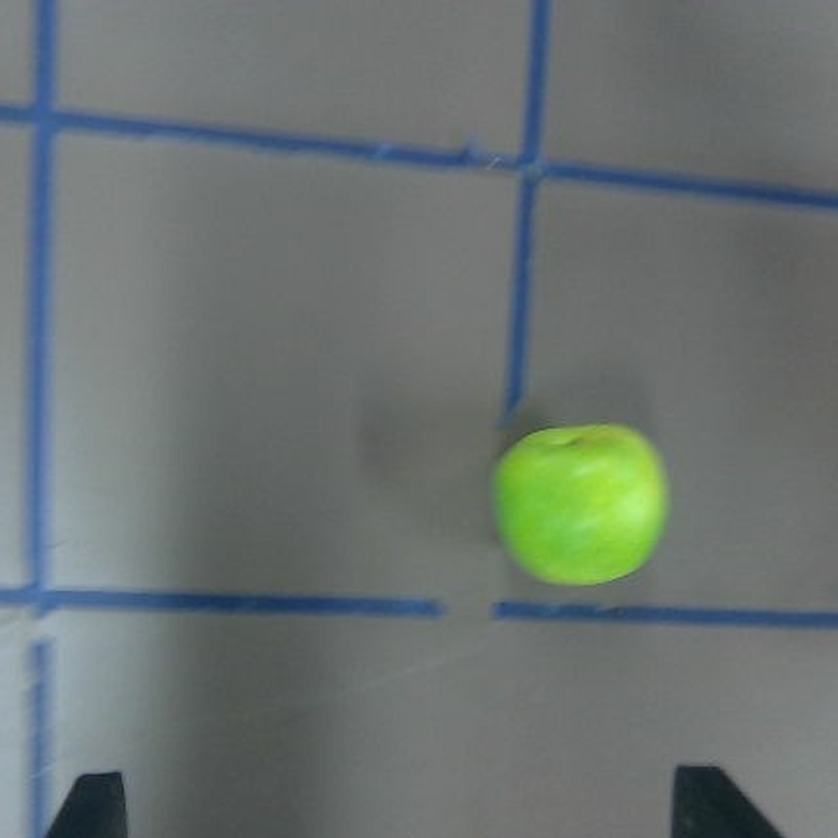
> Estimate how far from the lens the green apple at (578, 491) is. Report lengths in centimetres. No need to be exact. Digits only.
41
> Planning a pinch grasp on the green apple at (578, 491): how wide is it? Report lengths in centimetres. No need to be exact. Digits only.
8
